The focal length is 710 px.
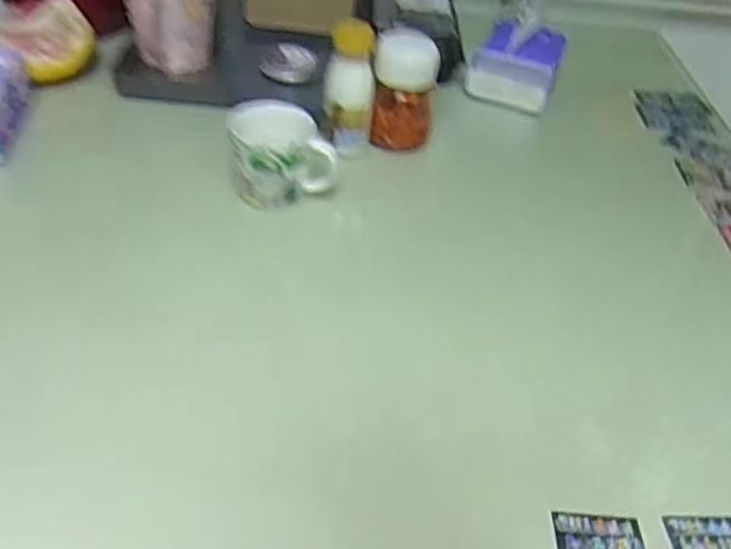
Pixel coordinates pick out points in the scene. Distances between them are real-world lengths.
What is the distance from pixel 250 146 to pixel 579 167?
17.17 inches

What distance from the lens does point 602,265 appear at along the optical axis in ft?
2.297

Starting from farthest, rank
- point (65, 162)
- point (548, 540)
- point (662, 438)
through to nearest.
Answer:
1. point (65, 162)
2. point (662, 438)
3. point (548, 540)

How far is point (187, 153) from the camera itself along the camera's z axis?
30.79 inches

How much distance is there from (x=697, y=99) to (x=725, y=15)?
0.774ft

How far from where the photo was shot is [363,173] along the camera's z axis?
831mm

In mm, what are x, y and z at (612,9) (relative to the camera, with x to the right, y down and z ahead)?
(404, -434, 1172)

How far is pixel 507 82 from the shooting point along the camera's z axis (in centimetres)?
89.6

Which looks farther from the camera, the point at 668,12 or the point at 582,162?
the point at 668,12

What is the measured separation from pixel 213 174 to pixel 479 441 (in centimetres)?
41.8

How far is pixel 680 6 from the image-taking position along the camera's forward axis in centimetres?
115.2

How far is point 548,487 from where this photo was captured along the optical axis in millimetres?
505

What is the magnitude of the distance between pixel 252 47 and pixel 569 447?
642 mm

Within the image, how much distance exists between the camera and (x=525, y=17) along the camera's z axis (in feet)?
3.235

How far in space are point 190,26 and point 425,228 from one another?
1.145 ft

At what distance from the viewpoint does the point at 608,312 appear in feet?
2.071

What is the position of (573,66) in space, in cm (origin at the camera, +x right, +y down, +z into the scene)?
(31.0, -31.0, 106.7)

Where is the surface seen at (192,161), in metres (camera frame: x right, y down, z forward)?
(-0.188, -0.123, 0.778)

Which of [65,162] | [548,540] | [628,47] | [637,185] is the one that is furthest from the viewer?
[628,47]

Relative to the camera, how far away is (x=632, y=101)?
38.86 inches

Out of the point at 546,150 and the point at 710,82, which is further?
the point at 710,82

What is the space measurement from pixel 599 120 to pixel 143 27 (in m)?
0.586

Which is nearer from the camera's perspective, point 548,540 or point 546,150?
point 548,540
